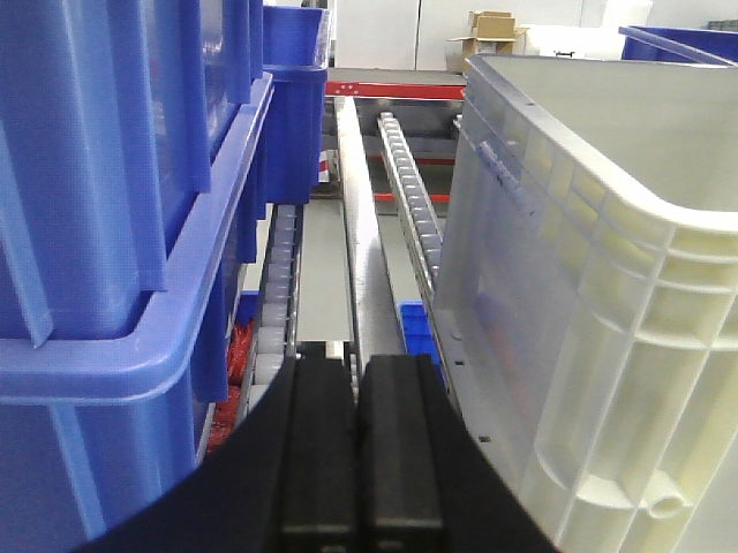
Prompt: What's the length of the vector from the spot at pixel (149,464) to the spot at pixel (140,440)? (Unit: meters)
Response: approx 0.018 meters

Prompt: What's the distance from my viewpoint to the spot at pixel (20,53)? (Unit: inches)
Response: Depth: 5.9 inches.

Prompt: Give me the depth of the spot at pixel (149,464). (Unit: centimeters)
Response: It's 22.6 centimeters away.

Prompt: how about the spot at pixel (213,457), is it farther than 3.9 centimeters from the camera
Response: Yes.

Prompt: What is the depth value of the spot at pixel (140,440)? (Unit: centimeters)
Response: Roughly 21.4 centimeters from the viewpoint.

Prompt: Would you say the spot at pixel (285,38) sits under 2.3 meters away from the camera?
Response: Yes.

